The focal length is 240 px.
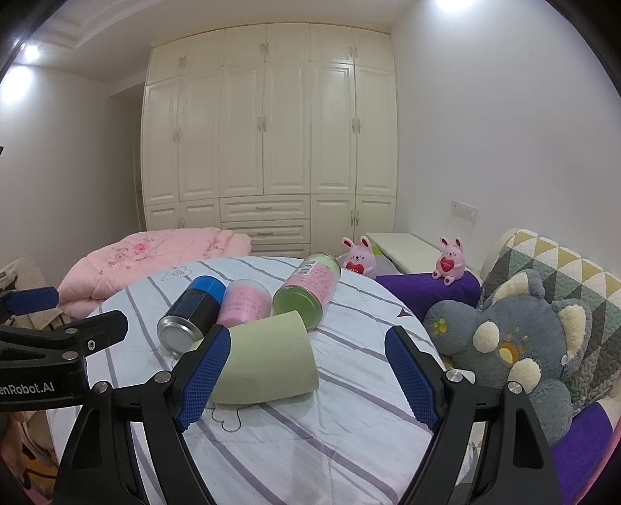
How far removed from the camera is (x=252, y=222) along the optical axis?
201.6 cm

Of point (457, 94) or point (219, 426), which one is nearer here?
point (219, 426)

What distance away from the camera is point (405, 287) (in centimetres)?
71.8

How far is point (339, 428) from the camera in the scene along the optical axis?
0.16 metres

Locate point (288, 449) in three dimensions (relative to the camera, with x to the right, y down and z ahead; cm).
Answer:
(-1.4, 14.1, 14.5)

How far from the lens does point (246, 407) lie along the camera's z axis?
0.604ft

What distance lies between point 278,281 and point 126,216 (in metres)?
3.33

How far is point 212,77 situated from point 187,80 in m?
0.25

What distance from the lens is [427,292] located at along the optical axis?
0.71 meters

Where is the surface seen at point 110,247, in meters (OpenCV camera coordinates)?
(-1.092, -0.107, 1.003)

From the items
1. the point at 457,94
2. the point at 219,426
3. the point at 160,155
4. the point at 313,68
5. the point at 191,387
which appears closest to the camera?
the point at 191,387

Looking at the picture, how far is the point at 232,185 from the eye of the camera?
1887 mm

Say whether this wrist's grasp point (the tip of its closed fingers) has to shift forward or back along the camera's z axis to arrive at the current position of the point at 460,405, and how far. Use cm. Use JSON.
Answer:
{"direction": "back", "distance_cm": 7.5}

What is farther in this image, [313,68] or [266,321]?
[313,68]

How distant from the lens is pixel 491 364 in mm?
447

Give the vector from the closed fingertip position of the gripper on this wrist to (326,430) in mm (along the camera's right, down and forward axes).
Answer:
(15, 98, 33)

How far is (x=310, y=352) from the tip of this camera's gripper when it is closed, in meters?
0.05

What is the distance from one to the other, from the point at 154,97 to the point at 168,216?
120.4 cm

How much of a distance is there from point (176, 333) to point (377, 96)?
2.27 meters

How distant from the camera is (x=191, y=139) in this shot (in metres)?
1.69

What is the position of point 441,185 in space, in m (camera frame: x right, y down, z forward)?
(0.868, -0.524, 1.307)

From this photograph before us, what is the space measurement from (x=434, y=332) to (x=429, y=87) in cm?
160.8

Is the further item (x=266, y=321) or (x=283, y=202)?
(x=283, y=202)

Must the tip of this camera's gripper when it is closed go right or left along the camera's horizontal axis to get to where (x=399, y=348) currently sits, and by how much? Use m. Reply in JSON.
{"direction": "right", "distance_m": 0.040}

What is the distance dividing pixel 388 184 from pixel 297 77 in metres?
1.26

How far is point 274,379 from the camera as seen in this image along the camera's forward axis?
17.0cm

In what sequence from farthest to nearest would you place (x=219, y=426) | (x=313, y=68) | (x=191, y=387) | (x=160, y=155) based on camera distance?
(x=160, y=155) > (x=313, y=68) > (x=219, y=426) > (x=191, y=387)
